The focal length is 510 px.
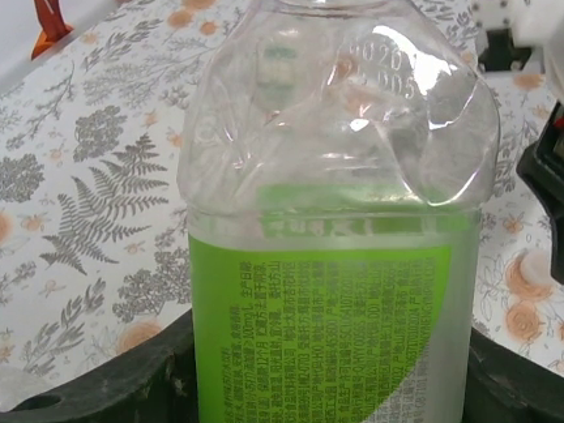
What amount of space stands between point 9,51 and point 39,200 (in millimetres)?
220

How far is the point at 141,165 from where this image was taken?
1.685ft

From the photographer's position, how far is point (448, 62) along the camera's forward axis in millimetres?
86

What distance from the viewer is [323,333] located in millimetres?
78

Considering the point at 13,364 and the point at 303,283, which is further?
the point at 13,364

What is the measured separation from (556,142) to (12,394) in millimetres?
419

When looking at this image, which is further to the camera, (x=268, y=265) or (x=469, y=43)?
(x=469, y=43)

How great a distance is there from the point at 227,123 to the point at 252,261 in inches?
0.89

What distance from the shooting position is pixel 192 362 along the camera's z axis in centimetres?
10.2

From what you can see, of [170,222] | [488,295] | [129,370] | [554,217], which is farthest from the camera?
[170,222]

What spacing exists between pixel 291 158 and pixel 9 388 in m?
0.42

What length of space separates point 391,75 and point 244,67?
0.078ft

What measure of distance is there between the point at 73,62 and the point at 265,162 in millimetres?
592

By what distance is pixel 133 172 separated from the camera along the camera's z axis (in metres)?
0.51

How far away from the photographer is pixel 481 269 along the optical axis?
1.400ft

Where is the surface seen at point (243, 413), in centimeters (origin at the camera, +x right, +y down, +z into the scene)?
(-0.6, 3.3, 8.2)

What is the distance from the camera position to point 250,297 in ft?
0.26

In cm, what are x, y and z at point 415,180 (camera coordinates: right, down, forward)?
(2.0, -0.5, 7.7)

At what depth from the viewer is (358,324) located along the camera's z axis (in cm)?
7.7

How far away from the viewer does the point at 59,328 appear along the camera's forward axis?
429 mm

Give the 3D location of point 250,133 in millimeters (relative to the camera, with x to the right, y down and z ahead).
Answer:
(-5, -12, 81)

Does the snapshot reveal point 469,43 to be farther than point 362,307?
Yes

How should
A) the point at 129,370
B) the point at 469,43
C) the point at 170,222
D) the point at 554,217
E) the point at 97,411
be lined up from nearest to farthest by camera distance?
the point at 97,411
the point at 129,370
the point at 554,217
the point at 170,222
the point at 469,43
